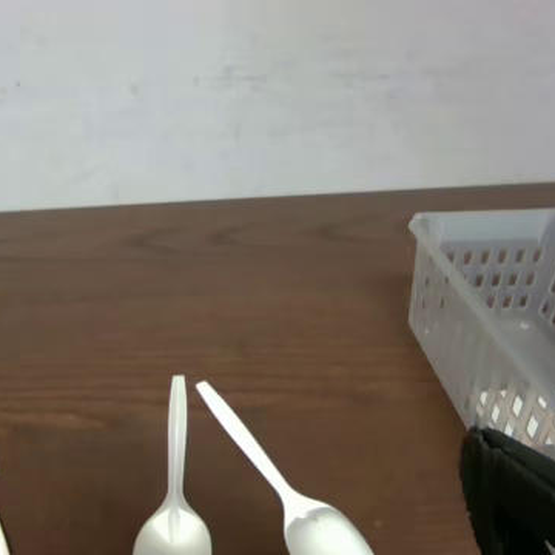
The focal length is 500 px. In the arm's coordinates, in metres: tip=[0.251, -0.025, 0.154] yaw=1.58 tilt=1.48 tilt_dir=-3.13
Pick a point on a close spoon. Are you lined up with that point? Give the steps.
Close spoon: pixel (315, 515)
Where the gripper would land if lowered straight down: below the picture
Gap right in the picture ≈ 0.047 m
Gap up in the picture ≈ 0.093 m
Picture right, in the arm's axes = (cos(yaw), sin(yaw)) = (cos(1.58), sin(1.58)) = (-0.009, 1.000)
Picture up, in the arm's axes = (-sin(yaw), cos(yaw)) = (-1.000, -0.009)
Move = gap right · picture right + gap up · picture up = 0.047 · (-0.009, 1.000) + 0.093 · (-1.000, -0.009) = (-0.093, 0.046) m
New position = tip + move = (0.251, -0.025) + (-0.093, 0.046) = (0.158, 0.021) m
Distance to move = √((-0.093)² + 0.046²) = 0.104 m
Lined up (within 0.02 m)? 0.104 ≥ 0.02, so no
